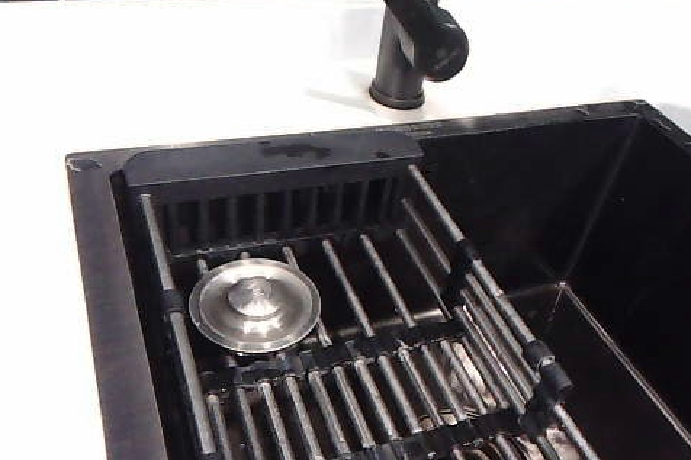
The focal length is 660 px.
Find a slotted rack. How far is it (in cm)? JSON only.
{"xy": [385, 398], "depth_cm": 43.1}
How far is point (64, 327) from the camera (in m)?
0.34
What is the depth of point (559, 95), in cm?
61.7
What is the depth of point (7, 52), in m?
0.48
